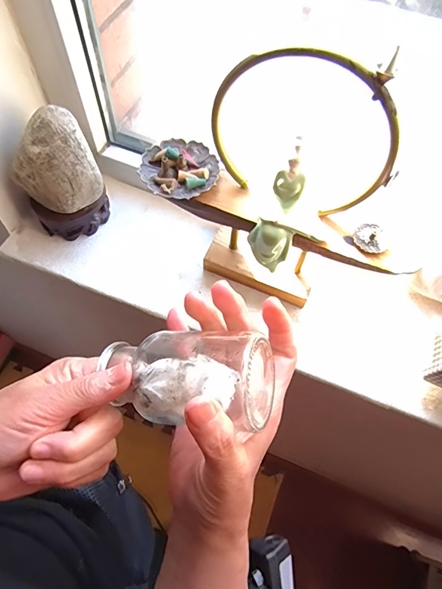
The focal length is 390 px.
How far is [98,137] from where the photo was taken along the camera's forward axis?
19.65 inches

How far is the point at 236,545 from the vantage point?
24.8 centimetres

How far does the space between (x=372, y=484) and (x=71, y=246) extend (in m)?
1.278

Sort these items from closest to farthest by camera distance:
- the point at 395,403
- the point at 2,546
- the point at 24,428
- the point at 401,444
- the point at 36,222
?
the point at 24,428, the point at 2,546, the point at 395,403, the point at 36,222, the point at 401,444

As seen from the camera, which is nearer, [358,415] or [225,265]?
[225,265]

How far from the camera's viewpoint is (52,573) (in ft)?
1.113

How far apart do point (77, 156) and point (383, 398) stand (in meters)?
0.421

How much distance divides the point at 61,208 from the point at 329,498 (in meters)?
1.371

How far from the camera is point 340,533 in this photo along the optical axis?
1.319 m

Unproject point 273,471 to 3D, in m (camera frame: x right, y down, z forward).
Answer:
(0.164, 0.557, 1.219)

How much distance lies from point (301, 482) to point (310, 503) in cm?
7.3

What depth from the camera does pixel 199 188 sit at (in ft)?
1.284

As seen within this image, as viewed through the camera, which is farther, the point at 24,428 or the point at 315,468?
the point at 315,468

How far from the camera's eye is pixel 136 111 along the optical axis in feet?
2.055

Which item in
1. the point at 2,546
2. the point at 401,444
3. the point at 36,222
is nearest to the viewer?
the point at 2,546

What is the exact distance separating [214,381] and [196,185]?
230 mm

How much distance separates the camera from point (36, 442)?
0.718ft

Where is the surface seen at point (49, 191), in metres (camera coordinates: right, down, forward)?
(-0.186, -0.112, 0.422)

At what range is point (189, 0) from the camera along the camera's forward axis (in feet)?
3.244

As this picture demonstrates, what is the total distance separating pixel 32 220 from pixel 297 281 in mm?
349

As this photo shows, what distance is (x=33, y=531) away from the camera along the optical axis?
348mm

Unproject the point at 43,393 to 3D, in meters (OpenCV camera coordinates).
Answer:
(-0.104, 0.058, 0.227)

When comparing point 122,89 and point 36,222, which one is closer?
point 36,222
